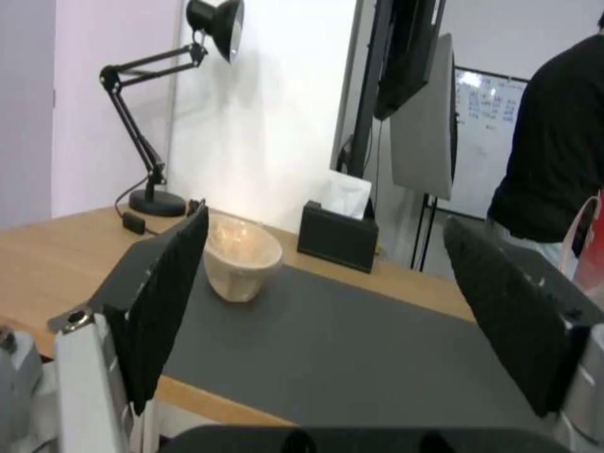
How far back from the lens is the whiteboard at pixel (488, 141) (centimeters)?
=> 246.9 centimeters
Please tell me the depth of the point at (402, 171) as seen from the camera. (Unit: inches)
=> 81.6 inches
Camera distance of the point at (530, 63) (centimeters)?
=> 243.2 centimeters
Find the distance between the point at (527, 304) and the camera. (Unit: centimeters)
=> 8.8 centimeters
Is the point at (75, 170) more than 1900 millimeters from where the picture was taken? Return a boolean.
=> false
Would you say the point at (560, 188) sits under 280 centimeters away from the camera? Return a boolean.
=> true
